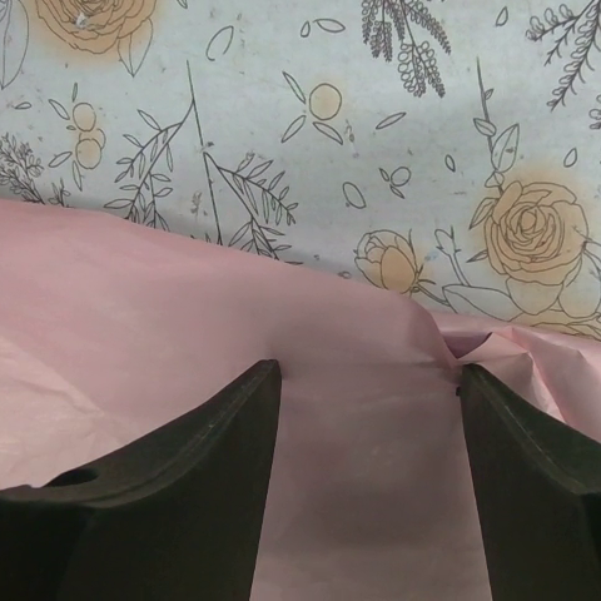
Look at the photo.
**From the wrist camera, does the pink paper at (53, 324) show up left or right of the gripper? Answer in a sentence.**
To line up with the pink paper, the gripper must shift left.

